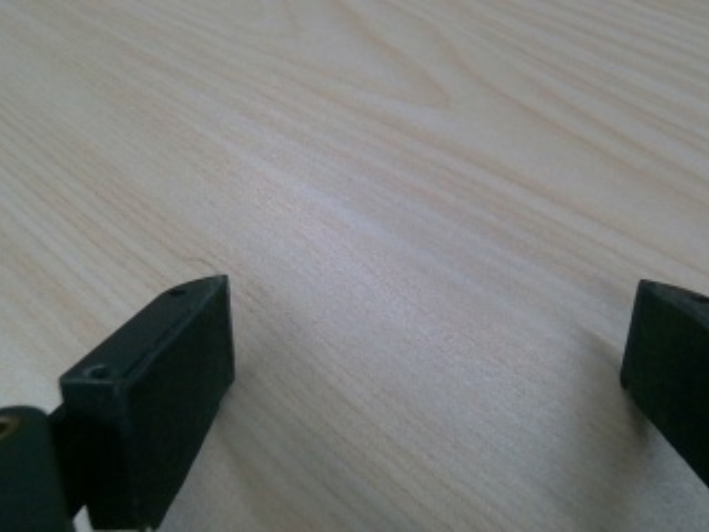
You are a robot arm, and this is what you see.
- What's the straight distance from pixel (344, 185) over to pixel (364, 60)?
A: 33.8 centimetres
B: 4.8 centimetres
C: 17.6 centimetres
D: 9.2 centimetres
- B
- Distance of pixel (605, 96) from the lens?
A: 13.7 centimetres
B: 50.0 centimetres
C: 26.1 centimetres
D: 7.1 centimetres
- A
- Who's farther from the camera here, pixel (455, 444) or pixel (701, 187)?
A: pixel (701, 187)
B: pixel (455, 444)
- A
